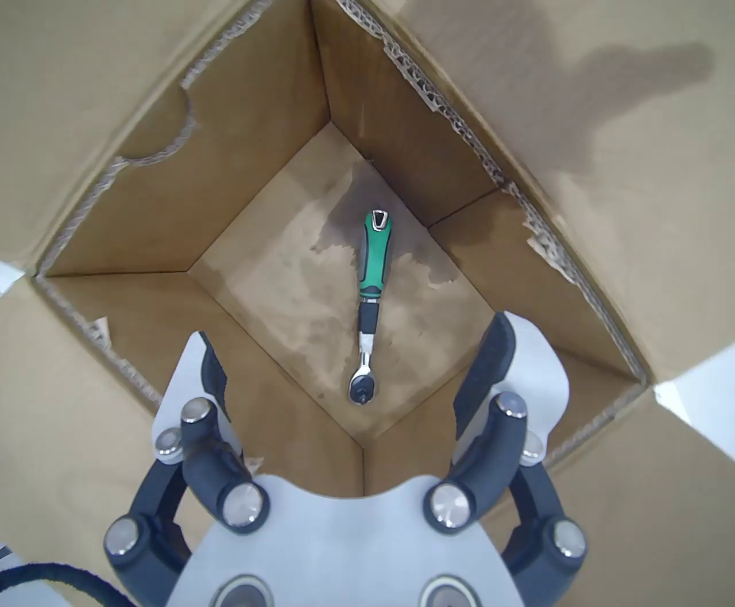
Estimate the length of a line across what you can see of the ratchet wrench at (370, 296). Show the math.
True size ~ 20.4 cm
Endpoints: (361, 405), (379, 208)
Apparent size = sqrt((379 - 361)**2 + (405 - 208)**2) = 198 px
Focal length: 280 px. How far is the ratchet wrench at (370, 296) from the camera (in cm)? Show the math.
Depth = focal length * true size / apparent size = 280 * 20.4 / 198 = 28.8 cm
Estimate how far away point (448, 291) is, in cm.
29.8
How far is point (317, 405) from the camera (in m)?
0.32
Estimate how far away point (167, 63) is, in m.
0.12
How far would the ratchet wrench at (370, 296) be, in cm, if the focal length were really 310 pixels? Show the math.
Depth = focal length * true size / apparent size = 310 * 20.4 / 198 = 31.9 cm
